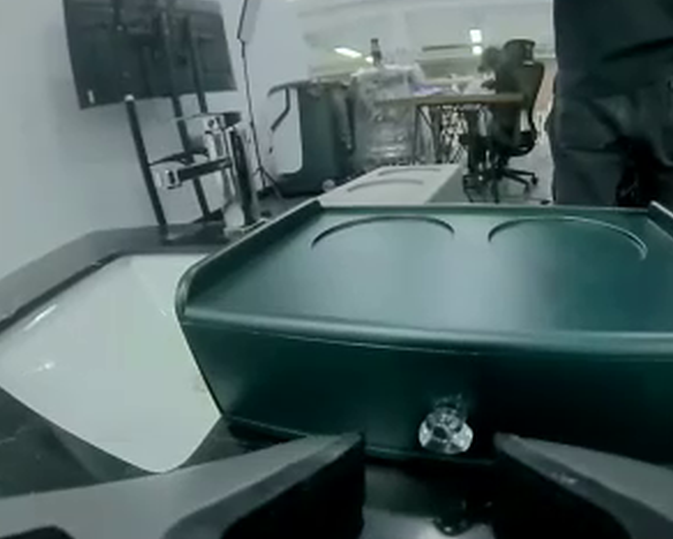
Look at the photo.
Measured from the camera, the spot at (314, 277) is 172 millimeters away.
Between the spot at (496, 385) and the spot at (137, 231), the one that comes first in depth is the spot at (496, 385).
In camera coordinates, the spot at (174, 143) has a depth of 2138 millimeters.
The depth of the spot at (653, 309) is 94 millimeters.
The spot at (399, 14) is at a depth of 4365 millimeters.
